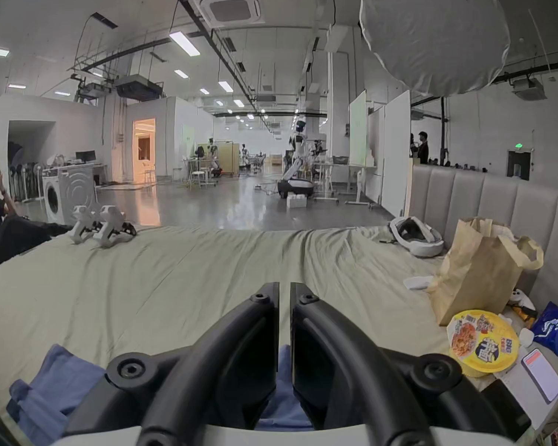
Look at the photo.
Identify whichever of the surface at x=193, y=25 and the surface at x=279, y=265 lies farther from the camera.
The surface at x=193, y=25

What's the distance from my viewpoint to the surface at x=255, y=195?
~14.7 feet

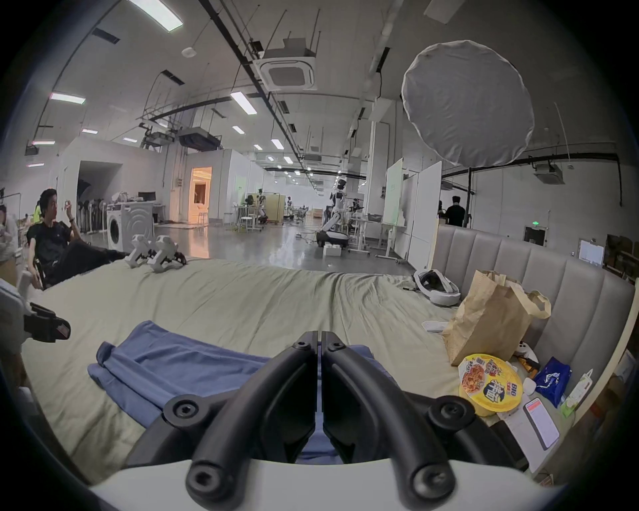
Identify whichever of the surface at x=169, y=342 and the surface at x=387, y=325 lies farther from the camera.
The surface at x=387, y=325

What's the distance from my viewpoint to the surface at x=255, y=258?
~10.1 feet

